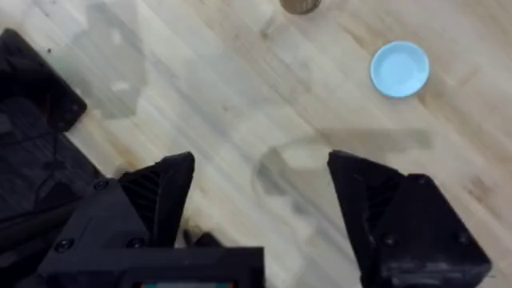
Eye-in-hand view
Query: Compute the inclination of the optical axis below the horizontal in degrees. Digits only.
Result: 79
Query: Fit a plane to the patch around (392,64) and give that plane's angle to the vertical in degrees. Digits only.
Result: 89
